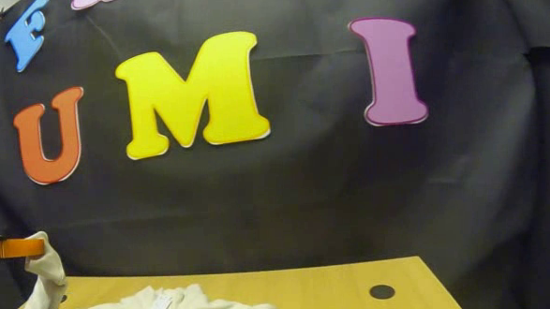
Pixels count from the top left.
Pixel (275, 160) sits 68.3 cm from the camera.
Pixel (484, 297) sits 63.5 cm from the camera.
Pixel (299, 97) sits 67.2 cm from the camera.
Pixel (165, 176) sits 69.7 cm from the camera.
